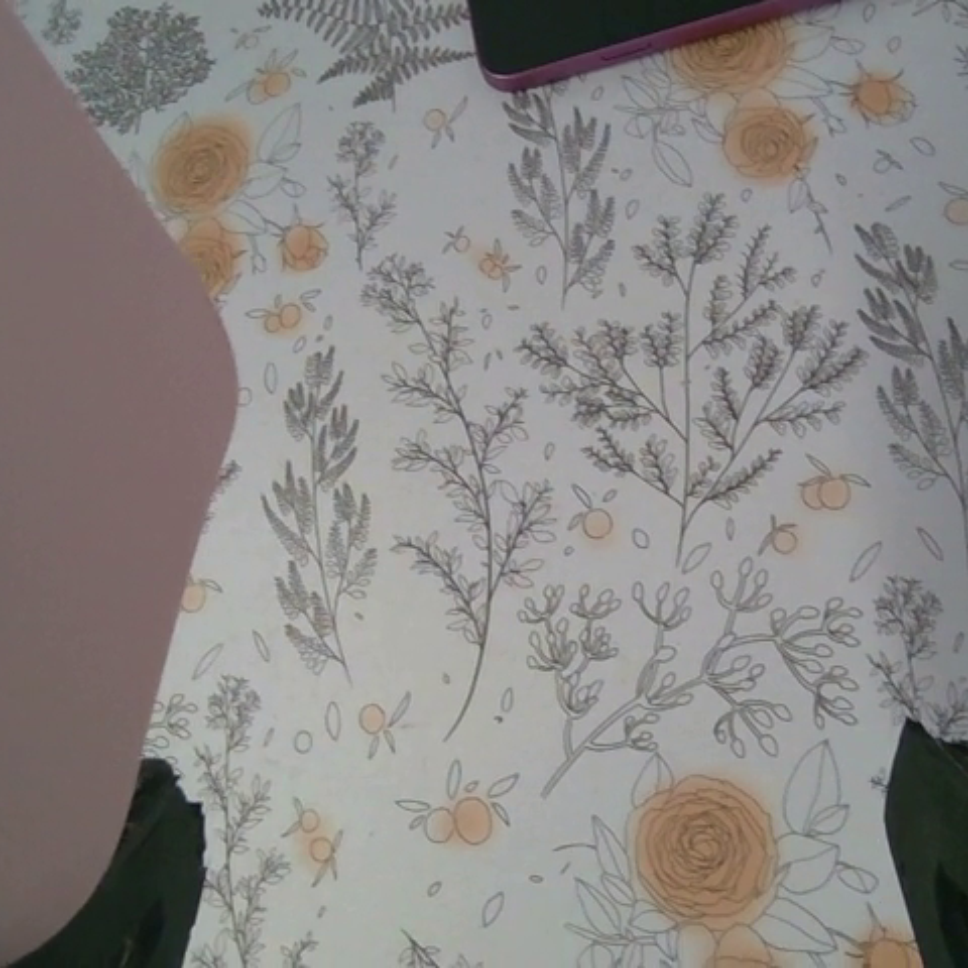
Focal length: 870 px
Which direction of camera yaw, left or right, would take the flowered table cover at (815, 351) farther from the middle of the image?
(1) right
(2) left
2
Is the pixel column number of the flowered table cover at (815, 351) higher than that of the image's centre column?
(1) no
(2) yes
2
